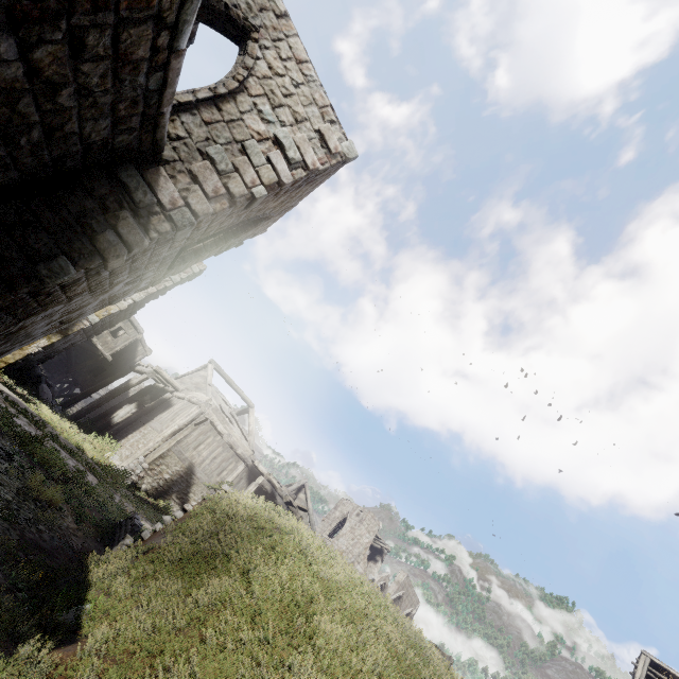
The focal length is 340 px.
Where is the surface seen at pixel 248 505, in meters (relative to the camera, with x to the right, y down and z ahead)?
(-2.15, 3.93, 8.03)

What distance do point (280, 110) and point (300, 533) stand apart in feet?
29.5

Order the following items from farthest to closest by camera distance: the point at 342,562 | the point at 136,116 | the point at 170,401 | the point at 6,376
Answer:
the point at 170,401 > the point at 6,376 > the point at 342,562 > the point at 136,116

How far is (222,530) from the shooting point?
657 cm

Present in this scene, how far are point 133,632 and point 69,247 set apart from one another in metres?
5.40

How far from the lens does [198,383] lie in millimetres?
23203

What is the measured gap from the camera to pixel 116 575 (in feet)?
18.1

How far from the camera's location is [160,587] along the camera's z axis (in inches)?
199

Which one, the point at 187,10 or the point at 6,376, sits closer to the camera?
the point at 187,10

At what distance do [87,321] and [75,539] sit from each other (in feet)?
36.2

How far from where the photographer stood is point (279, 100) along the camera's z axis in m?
7.52

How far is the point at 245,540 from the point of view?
19.3 ft

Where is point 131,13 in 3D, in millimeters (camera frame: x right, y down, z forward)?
(-2002, -3132, 3260)

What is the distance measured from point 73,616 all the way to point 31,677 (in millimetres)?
1209

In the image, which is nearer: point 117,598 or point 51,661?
point 51,661

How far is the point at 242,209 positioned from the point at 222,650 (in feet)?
24.5

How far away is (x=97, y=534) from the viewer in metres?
9.13

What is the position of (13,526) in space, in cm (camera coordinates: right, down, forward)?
(-622, 357, 647)

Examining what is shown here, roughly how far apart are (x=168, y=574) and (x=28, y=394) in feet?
46.8

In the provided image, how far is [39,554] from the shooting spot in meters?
6.40

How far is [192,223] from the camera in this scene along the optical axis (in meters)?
6.27

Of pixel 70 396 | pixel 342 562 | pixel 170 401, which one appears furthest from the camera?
pixel 70 396

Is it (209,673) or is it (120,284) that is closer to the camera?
(209,673)
